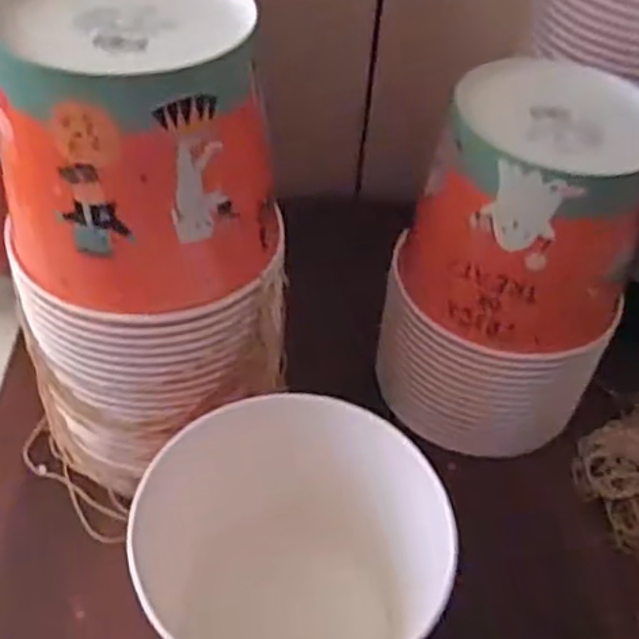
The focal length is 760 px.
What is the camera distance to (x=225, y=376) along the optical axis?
1.529ft

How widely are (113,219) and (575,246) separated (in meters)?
0.262

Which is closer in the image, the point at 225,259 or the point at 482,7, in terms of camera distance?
the point at 225,259

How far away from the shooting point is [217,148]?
1.198 ft

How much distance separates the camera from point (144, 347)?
423 mm

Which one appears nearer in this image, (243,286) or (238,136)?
(238,136)

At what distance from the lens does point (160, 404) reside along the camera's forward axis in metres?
0.458

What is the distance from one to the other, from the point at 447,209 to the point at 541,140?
6.8cm

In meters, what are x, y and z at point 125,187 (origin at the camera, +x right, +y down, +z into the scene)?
(-0.092, -0.062, 0.360)

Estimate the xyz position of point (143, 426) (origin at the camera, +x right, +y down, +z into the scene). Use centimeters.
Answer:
(-10.9, 6.6, 46.4)

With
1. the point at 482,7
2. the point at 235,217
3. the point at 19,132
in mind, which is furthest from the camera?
the point at 482,7

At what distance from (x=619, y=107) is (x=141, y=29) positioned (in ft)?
0.937

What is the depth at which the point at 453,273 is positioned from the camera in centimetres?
48.5

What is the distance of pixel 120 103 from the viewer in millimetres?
336

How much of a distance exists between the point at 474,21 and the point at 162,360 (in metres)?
0.413

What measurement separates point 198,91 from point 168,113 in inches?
0.67

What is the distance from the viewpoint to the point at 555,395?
570mm

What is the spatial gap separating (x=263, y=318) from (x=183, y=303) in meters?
0.060

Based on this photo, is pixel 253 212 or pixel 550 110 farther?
pixel 550 110

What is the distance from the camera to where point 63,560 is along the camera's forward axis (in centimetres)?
49.3

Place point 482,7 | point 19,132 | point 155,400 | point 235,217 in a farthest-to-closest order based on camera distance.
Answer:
1. point 482,7
2. point 155,400
3. point 235,217
4. point 19,132

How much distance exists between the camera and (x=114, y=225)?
0.372 metres

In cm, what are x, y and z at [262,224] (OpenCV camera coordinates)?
(-3.2, -5.4, 43.0)
